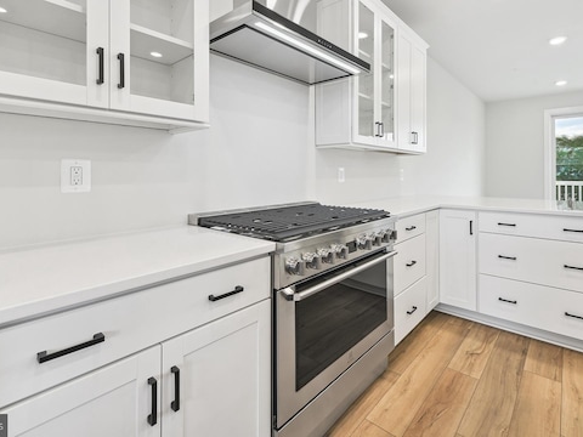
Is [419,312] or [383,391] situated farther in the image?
[419,312]

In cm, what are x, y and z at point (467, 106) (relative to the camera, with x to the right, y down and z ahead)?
(282, -180, 500)

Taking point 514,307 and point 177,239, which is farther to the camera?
point 514,307

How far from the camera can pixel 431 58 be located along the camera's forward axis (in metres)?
3.86

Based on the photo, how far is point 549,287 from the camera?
6.97ft

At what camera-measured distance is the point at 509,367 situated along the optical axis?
1.93 metres

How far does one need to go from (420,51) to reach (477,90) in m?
3.07

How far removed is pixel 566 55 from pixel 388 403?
4.36 meters

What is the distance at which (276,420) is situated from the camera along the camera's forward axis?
1.25m

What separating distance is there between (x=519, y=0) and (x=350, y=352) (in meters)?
3.06

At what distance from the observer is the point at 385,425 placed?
1.55 m

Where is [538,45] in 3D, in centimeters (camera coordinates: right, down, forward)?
(270, -189, 332)

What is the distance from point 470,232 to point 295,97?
5.50ft

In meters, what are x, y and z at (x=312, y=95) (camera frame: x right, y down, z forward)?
(0.16, -0.85, 2.26)

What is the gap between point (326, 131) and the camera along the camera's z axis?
7.22 feet

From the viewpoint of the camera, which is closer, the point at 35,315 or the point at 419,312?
the point at 35,315

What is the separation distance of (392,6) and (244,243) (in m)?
2.58

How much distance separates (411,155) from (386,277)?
203 cm

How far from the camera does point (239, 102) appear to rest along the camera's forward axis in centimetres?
183

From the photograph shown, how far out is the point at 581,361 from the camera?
6.40ft

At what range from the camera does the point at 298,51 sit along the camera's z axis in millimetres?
1647

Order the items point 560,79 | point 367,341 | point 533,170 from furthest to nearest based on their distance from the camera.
point 533,170 > point 560,79 > point 367,341

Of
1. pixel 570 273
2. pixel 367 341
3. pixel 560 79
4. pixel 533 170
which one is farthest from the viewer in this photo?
pixel 533 170
